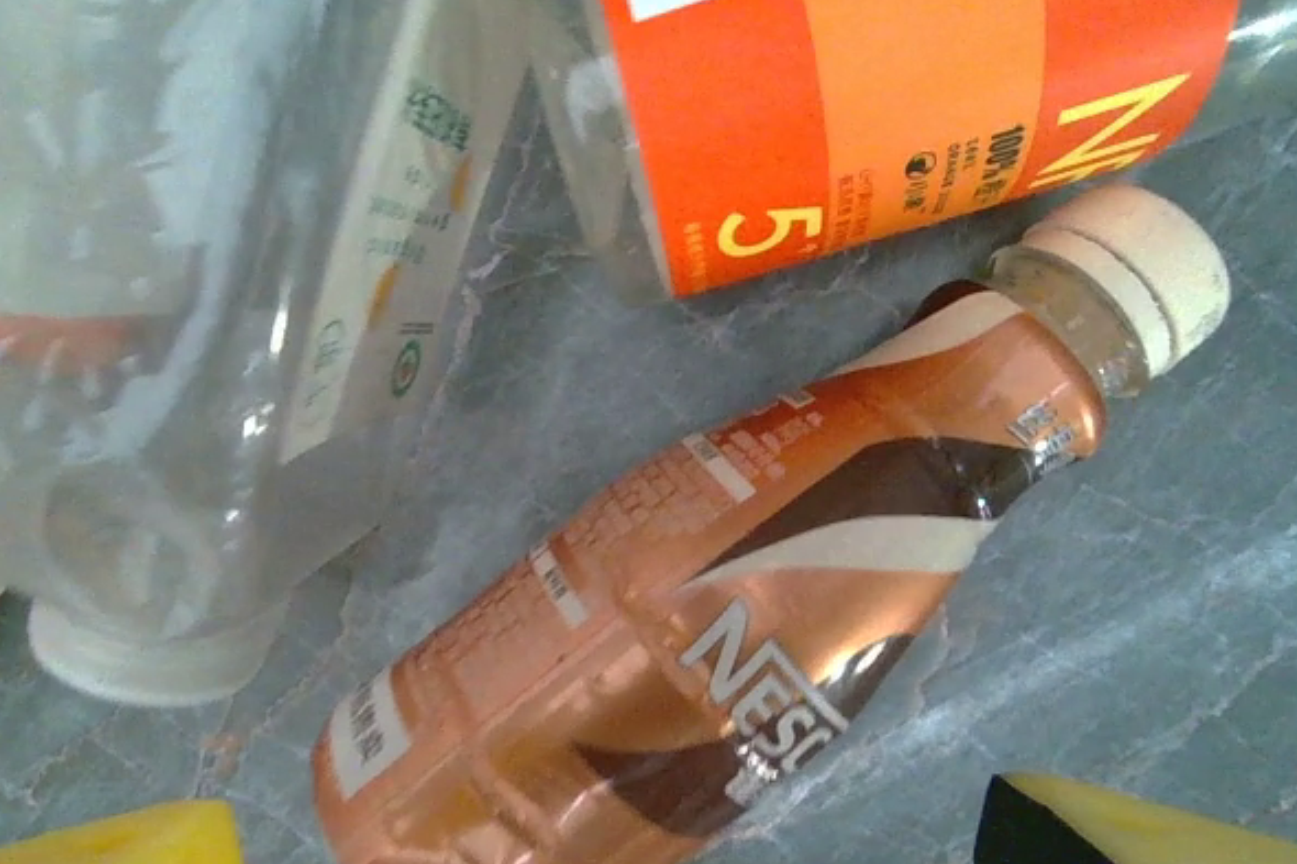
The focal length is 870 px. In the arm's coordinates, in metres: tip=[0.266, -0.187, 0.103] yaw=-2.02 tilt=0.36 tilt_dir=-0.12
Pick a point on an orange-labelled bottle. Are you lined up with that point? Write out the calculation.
Orange-labelled bottle: pixel (891, 102)
Where the gripper would land: (633, 716)
Gap right in the picture ~ 0.035 m
Gap up in the picture ~ 0.081 m
Picture right, in the arm's axes = (cos(yaw), sin(yaw)) = (cos(-2.02), sin(-2.02)) = (-0.434, -0.901)
Picture up, in the arm's axes = (-sin(yaw), cos(yaw)) = (0.901, -0.434)
Move = gap right * picture right + gap up * picture up = 0.035 * (-0.434, -0.901) + 0.081 * (0.901, -0.434) = (0.058, -0.067) m
Goal = tip + move = (0.266, -0.187) + (0.058, -0.067) = (0.324, -0.254) m
Length of the move = sqrt(0.058**2 + (-0.067)**2) = 0.089 m
Lined up (within 0.02 m)? 0.089 >= 0.02, so no
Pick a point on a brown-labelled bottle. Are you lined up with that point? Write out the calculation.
Brown-labelled bottle: pixel (671, 695)
Where the gripper would land: (633, 716)
Gap right in the picture ~ 0.005 m
Gap up in the picture ~ 0.003 m
Picture right, in the arm's axes = (cos(yaw), sin(yaw)) = (cos(-2.02), sin(-2.02)) = (-0.434, -0.901)
Picture up, in the arm's axes = (-sin(yaw), cos(yaw)) = (0.901, -0.434)
Move = gap right * picture right + gap up * picture up = 0.005 * (-0.434, -0.901) + 0.003 * (0.901, -0.434) = (0.001, -0.006) m
Goal = tip + move = (0.266, -0.187) + (0.001, -0.006) = (0.267, -0.193) m
Length of the move = sqrt(0.001**2 + (-0.006)**2) = 0.006 m
Lined up (within 0.02 m)? 0.006 < 0.02, so yes
